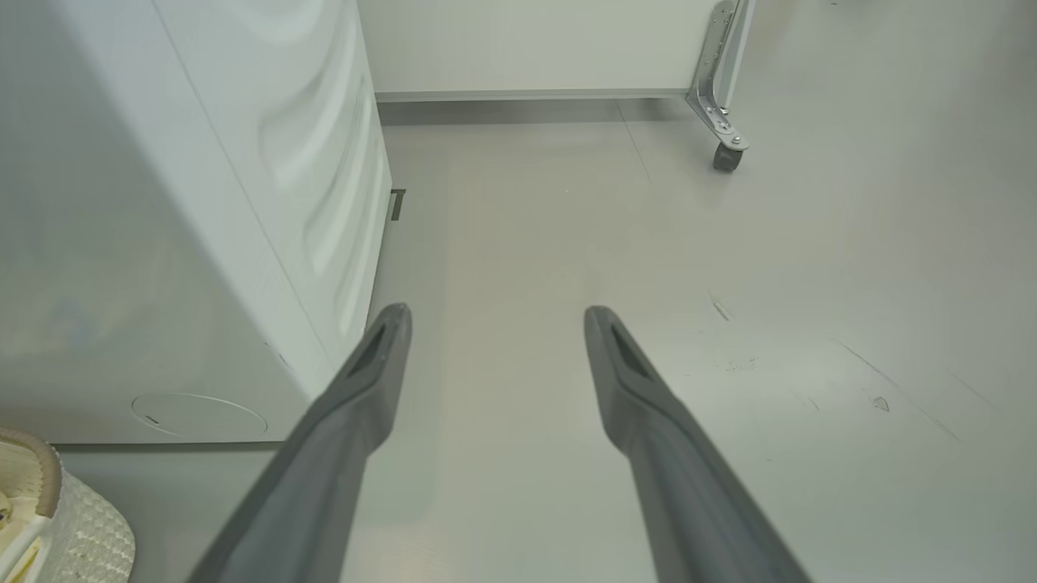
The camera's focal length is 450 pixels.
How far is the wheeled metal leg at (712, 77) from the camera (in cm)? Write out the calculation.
Physical span ≈ 24.8 cm
Endpoints: (708, 27), (722, 170)
Span in pixels = √((722 − 708)² + (170 − 27)²) = 144 px
Distance = focal length × physical span ÷ span in pixels = 450 × 24.8 ÷ 144 = 77.5 cm
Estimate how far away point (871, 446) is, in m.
0.445
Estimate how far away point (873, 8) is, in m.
1.414
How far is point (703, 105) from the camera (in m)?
0.810
